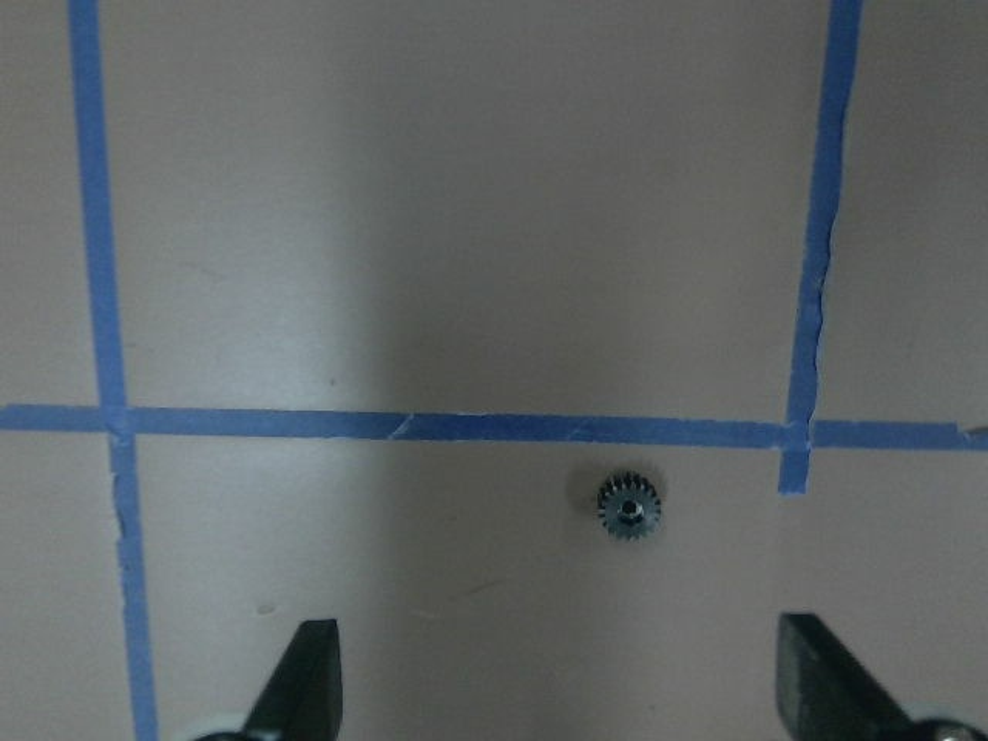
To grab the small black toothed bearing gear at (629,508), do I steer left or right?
right
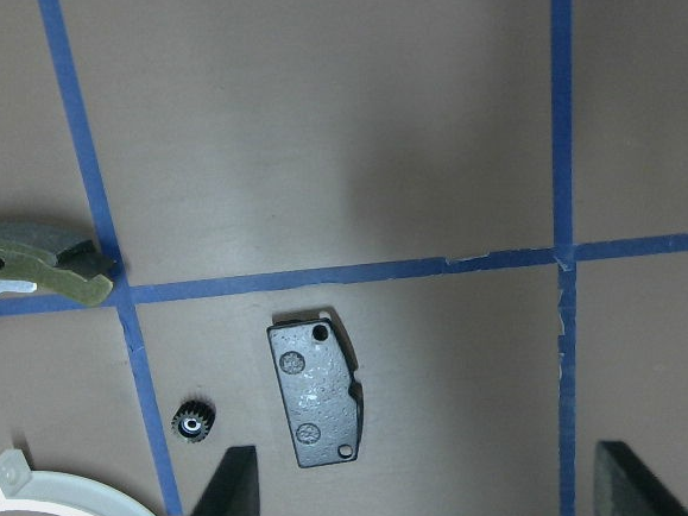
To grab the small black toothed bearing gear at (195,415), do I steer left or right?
left
